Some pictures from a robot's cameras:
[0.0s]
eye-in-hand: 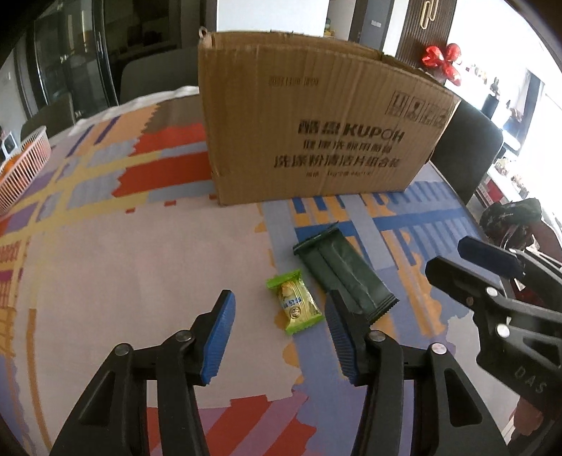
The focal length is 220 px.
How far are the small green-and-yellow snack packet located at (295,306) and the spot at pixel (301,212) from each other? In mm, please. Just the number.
99
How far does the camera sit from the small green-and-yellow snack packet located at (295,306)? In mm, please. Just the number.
147
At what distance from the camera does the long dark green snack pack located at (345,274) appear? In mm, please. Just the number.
168
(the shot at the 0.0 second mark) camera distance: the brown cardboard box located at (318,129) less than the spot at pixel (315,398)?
no
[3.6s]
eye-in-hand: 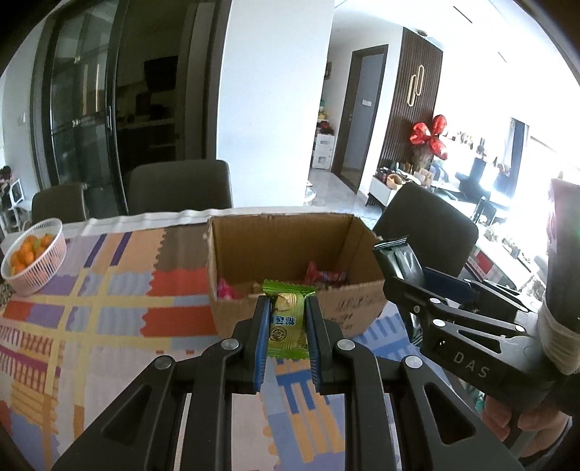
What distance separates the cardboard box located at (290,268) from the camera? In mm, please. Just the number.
398
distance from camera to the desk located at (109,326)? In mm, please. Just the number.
277
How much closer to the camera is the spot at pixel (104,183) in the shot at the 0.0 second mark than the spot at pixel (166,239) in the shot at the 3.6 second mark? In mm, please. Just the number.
267
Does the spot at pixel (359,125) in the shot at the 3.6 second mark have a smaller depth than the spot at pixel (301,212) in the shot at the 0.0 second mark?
no
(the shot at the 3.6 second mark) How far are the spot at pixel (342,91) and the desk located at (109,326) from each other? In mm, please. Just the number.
3806
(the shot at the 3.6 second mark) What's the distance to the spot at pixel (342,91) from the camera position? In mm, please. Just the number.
2808
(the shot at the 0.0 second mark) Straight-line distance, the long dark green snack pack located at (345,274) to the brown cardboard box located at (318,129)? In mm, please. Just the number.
115
